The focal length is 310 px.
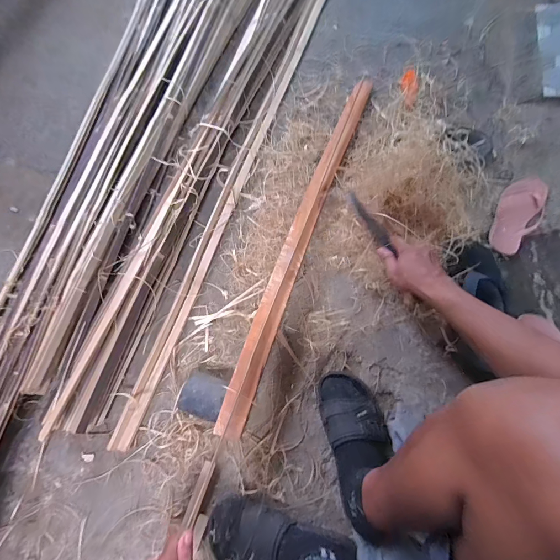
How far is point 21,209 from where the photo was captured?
0.798m

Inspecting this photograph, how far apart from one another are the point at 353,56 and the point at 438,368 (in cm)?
91.8

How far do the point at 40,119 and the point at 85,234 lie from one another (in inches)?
18.37

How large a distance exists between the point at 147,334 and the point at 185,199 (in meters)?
0.315

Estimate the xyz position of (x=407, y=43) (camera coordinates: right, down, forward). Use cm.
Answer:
(39.9, -74.2, 97.6)

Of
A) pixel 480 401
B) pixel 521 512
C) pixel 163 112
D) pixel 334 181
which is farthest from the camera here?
pixel 163 112

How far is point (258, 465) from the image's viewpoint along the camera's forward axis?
1.902 ft

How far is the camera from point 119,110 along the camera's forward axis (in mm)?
856

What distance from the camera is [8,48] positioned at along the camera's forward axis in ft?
3.319

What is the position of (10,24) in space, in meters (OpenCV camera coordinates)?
(-0.910, -0.864, 1.052)

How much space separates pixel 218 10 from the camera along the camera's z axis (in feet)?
3.168

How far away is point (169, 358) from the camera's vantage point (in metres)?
0.649

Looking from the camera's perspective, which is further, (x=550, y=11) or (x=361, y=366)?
(x=550, y=11)

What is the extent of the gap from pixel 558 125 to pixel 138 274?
1132mm

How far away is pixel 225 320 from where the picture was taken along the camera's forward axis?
678 mm

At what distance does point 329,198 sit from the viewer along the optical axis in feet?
2.466

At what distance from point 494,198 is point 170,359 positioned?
840mm

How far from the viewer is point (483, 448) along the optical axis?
0.676ft

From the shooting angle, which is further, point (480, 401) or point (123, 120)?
point (123, 120)

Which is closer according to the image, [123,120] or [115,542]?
[115,542]

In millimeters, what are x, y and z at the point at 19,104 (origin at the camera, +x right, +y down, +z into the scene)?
(-758, -509, 904)

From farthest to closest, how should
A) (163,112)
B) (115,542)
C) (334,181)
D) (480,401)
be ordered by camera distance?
(163,112) → (334,181) → (115,542) → (480,401)

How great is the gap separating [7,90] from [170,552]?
4.120ft
